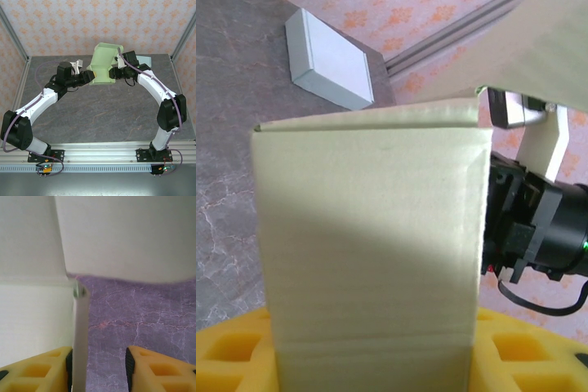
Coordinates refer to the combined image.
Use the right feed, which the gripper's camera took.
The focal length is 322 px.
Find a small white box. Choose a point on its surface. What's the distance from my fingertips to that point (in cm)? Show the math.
Where the fingertips would meet: at (374, 315), depth ≈ 9.4 cm
Small white box: at (330, 60), depth ≈ 48.3 cm
Forward = object depth − fingertip depth = 48.3 − 9.4 = 38.9 cm
Right of the fingertips ≈ -6.2 cm
Down from the fingertips ≈ -24.0 cm
Total distance = √(forward² + right² + down²) = √(38.9² + (-6.2)² + (-24.0)²) = 46.1 cm
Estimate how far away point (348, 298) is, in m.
0.063
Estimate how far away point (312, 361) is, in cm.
6.6
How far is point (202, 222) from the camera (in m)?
0.304
